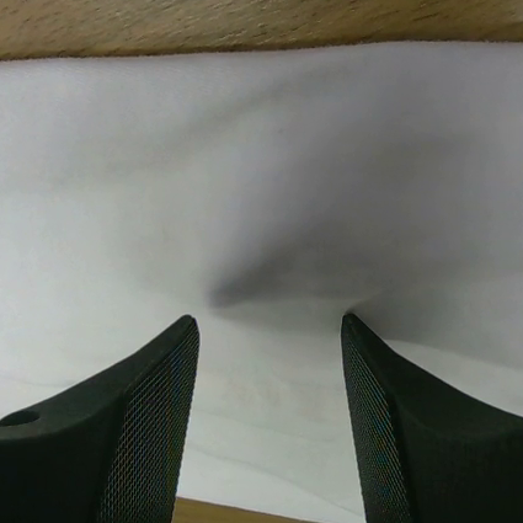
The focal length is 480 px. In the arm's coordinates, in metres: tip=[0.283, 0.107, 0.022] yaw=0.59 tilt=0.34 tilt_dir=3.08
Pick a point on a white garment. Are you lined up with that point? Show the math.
White garment: at (473, 195)
Spot straight below the gripper: (275, 306)
Error right in the image ≈ 0.051 m
Error up in the image ≈ 0.049 m
Image right, in the arm's axes = (cos(yaw), sin(yaw)) = (cos(0.59), sin(0.59)) = (0.831, 0.556)
Image up, in the arm's axes = (-sin(yaw), cos(yaw)) = (-0.556, 0.831)
Move = error right × image right + error up × image up = 0.051 × (0.831, 0.556) + 0.049 × (-0.556, 0.831) = (0.015, 0.069) m
Target = tip + move = (0.283, 0.107) + (0.015, 0.069) = (0.298, 0.176) m
Length of the move = √(0.015² + 0.069²) = 0.071 m
Lined up (within 0.02 m)? 0.071 ≥ 0.02, so no
